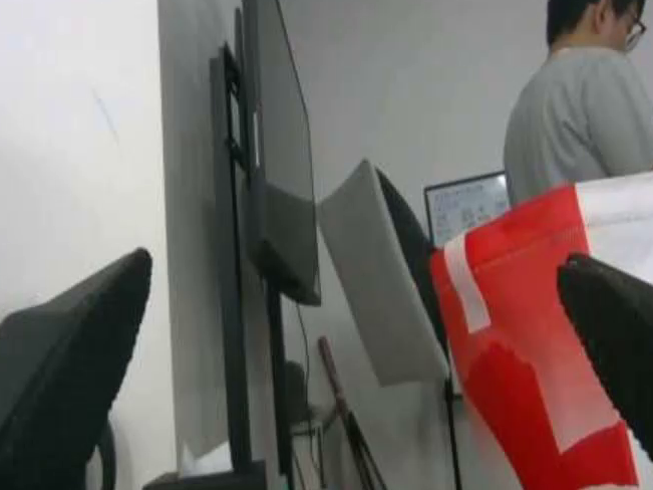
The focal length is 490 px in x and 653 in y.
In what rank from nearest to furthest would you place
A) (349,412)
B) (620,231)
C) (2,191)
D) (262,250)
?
(620,231) < (262,250) < (2,191) < (349,412)

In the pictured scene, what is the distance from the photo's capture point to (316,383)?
2.84m

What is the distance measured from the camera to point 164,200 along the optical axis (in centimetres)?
100.6

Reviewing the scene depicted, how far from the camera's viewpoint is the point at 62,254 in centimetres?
100.9

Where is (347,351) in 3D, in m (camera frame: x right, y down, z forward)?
(0.135, 0.486, 2.947)

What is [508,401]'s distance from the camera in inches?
14.10

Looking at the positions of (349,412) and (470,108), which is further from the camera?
(470,108)

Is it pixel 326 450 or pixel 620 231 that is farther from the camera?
pixel 326 450

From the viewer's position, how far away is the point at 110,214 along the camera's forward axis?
1.01m

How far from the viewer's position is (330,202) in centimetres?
197.5

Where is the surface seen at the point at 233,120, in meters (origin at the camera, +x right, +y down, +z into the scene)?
(-0.231, -0.233, 1.229)

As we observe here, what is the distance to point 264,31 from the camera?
1.06 m

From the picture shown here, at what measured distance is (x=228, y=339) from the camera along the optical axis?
1.08 meters

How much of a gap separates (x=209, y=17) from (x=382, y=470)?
2165mm

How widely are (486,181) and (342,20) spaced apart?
1295 millimetres

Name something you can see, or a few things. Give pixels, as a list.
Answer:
- takeout bag [584, 387]

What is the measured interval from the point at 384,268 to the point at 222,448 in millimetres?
1046

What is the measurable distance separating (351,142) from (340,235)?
1247mm
